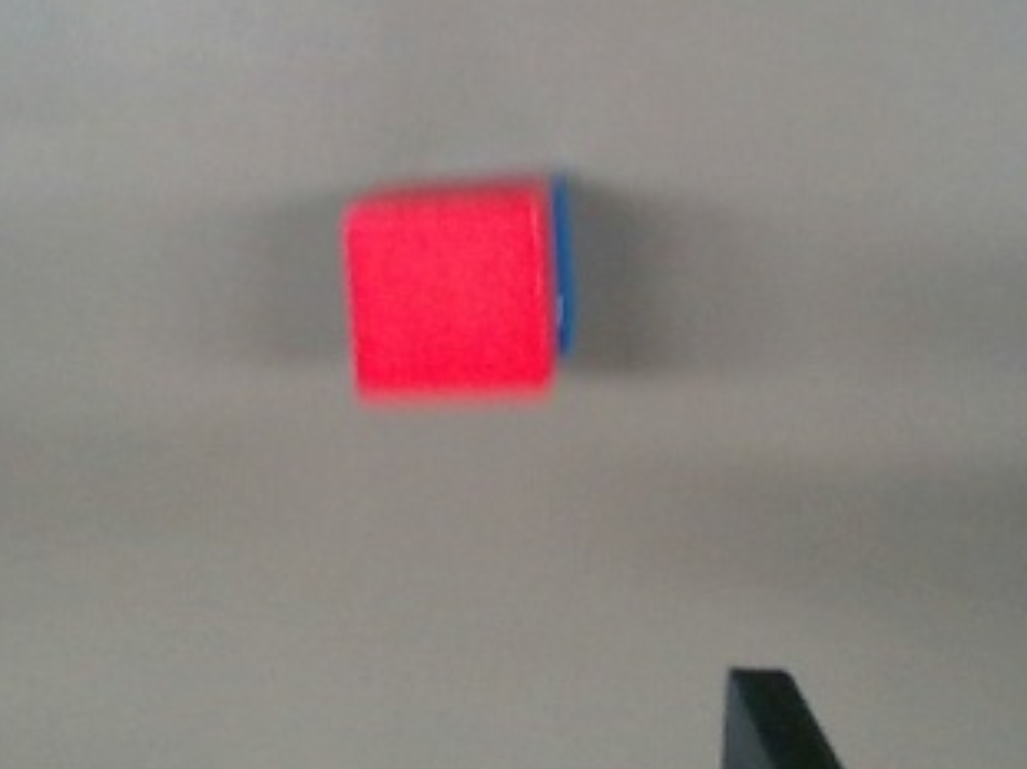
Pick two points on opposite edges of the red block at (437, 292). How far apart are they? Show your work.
Real size ≈ 5.1 cm
Opposite edges: (349, 298), (554, 286)
Size in pixels = √((554 - 349)² + (298 - 286)²) = 205 px
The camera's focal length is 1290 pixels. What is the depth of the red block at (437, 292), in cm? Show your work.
Distance from the camera = focal length × real size / size in pixels = 1290 × 5.1 / 205 = 32.1 cm
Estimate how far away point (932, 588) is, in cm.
40.7
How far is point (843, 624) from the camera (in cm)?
41.2
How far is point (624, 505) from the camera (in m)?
0.416
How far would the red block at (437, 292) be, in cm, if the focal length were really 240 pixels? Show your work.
Distance from the camera = focal length × real size / size in pixels = 240 × 5.1 / 205 = 6.0 cm
